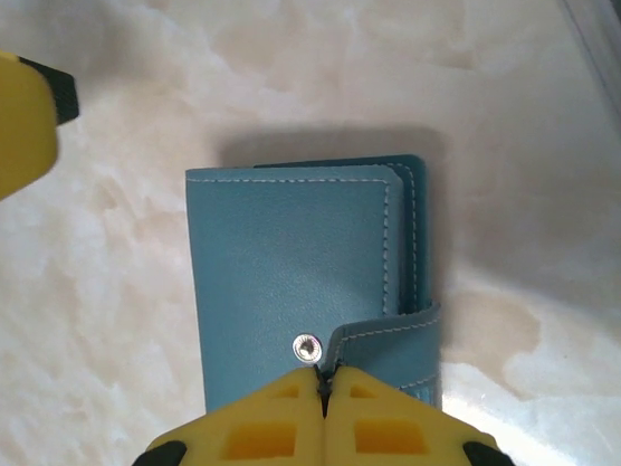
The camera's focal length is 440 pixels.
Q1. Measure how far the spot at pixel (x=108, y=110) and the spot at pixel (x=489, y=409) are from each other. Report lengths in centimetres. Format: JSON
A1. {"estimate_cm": 17.5}

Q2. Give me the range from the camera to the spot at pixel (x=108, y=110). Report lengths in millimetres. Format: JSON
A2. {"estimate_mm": 176}

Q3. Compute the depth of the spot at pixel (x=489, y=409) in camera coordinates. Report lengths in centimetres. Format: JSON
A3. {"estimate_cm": 12.9}

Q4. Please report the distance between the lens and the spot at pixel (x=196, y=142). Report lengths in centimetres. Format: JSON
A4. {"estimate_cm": 16.1}

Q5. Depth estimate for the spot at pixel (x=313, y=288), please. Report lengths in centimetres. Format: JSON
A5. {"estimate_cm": 12.5}

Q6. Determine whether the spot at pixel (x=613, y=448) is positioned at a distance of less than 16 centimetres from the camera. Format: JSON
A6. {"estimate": true}

